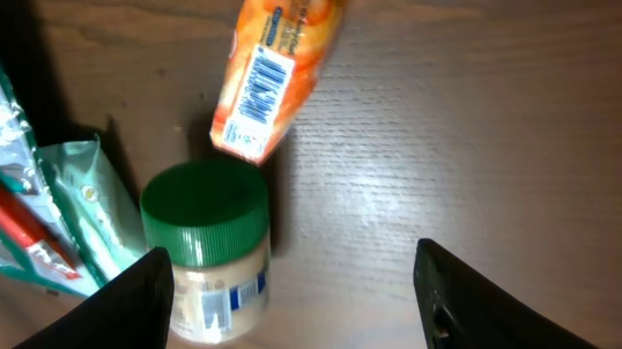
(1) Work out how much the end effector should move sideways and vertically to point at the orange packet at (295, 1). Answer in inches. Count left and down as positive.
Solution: (-0.1, -2.4)
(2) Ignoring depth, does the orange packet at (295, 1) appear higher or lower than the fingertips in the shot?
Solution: higher
